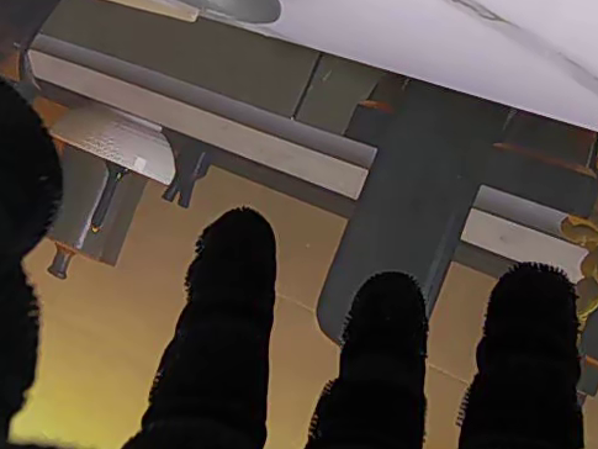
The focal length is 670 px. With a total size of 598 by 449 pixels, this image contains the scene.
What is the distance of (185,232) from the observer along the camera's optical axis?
60.8 cm

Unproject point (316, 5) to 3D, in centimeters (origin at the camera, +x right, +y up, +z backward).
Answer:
(1.2, 14.7, -44.3)

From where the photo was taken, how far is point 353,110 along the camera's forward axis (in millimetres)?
555

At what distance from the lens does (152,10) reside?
66.2cm

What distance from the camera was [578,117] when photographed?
0.431 metres

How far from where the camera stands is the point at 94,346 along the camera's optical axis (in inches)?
24.89

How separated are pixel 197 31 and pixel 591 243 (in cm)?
39.9

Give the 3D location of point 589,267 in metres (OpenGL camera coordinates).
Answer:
(0.203, -0.029, -0.459)

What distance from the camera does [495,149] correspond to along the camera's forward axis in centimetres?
49.9

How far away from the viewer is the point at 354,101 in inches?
21.89

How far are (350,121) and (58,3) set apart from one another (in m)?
0.374

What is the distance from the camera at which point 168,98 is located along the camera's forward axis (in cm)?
63.7

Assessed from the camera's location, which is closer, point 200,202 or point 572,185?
point 572,185

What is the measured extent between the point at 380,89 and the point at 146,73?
0.791 ft

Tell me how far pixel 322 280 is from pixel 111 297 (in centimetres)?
20.7

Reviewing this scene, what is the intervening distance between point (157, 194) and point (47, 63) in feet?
0.690

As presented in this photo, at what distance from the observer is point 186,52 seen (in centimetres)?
63.6

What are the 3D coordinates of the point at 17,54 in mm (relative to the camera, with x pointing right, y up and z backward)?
(-300, 183, -730)

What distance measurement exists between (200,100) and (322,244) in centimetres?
18.4

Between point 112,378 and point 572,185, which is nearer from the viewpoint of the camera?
point 572,185
